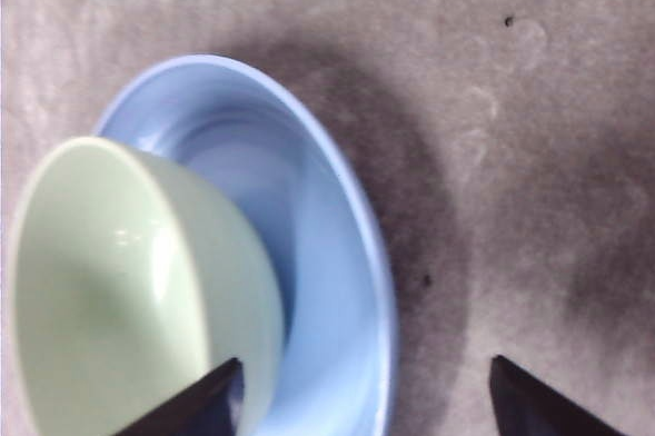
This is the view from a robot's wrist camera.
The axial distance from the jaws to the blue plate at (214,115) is 109 mm.
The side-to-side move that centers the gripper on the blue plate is 63 mm left.
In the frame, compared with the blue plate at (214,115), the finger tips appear lower.
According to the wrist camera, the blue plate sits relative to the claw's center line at 50 mm up.
